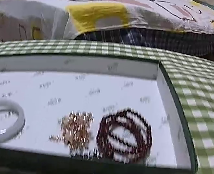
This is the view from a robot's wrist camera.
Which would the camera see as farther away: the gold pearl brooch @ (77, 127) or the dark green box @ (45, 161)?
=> The gold pearl brooch
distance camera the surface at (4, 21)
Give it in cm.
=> Approximately 110.1 centimeters
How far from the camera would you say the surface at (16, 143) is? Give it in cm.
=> Approximately 19.4 centimeters
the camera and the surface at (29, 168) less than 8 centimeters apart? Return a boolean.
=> False
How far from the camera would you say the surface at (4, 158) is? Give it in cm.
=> Approximately 15.6 centimeters
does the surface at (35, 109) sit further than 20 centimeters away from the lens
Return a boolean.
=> True
